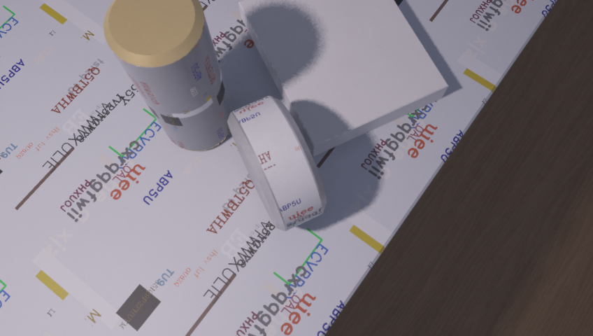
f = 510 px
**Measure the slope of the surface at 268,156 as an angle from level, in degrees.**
12

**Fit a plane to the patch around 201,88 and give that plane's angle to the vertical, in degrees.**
0

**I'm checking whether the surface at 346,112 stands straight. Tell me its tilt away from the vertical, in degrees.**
90

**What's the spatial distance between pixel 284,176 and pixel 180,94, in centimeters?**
7.6

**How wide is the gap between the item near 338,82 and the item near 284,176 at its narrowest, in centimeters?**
1.4

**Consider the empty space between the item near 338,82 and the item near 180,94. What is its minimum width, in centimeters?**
3.9

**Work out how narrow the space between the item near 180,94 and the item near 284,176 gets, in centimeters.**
0.9

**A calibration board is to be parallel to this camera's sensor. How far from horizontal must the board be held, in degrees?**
18

